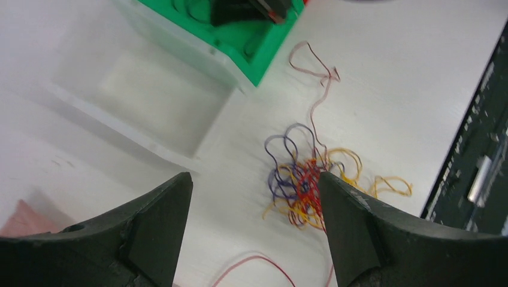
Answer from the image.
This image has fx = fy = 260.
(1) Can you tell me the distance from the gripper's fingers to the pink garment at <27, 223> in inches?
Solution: roughly 11 inches
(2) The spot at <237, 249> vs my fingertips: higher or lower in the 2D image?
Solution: lower
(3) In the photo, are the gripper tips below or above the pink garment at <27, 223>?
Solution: above
